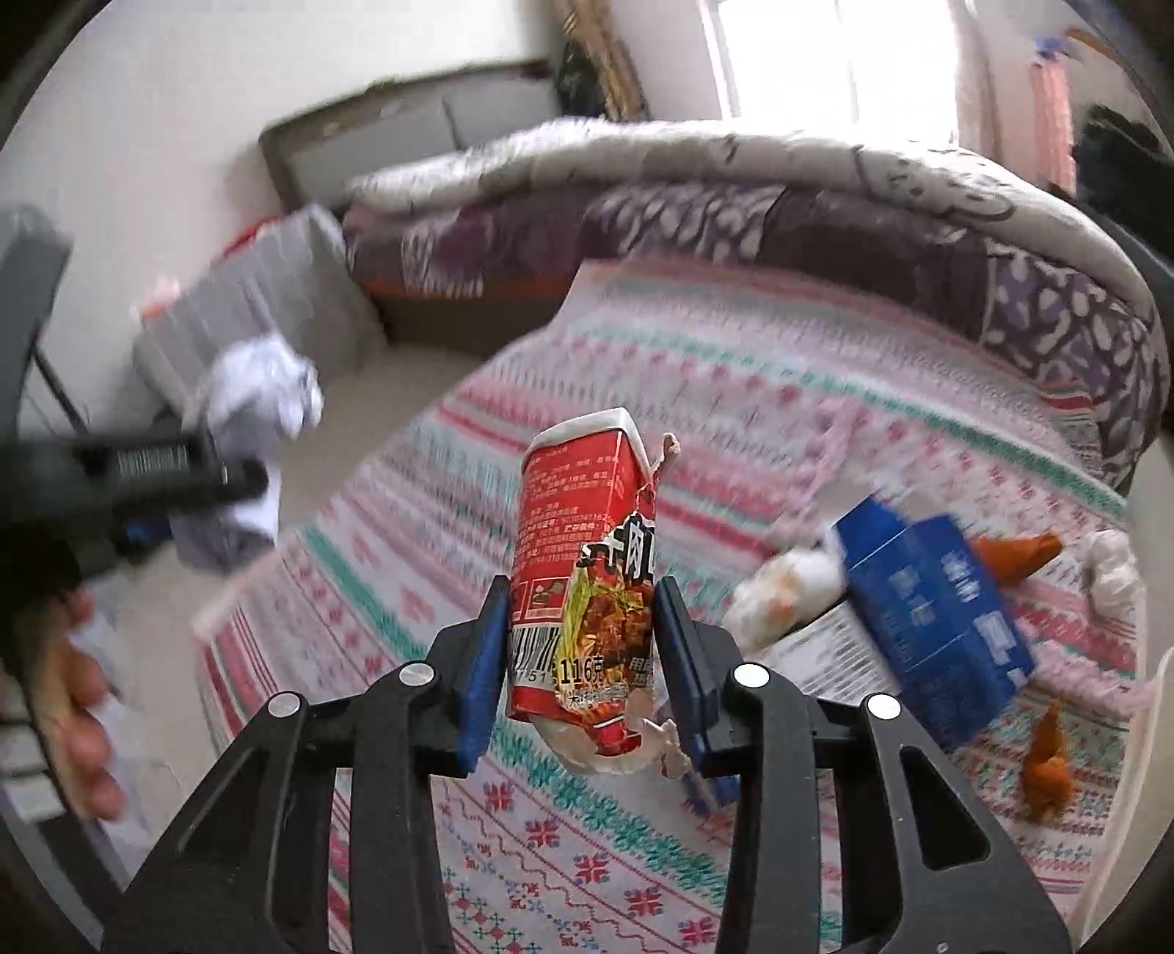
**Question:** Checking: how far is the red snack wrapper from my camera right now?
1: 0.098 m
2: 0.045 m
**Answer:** 1

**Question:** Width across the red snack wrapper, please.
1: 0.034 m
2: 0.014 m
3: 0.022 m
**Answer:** 1

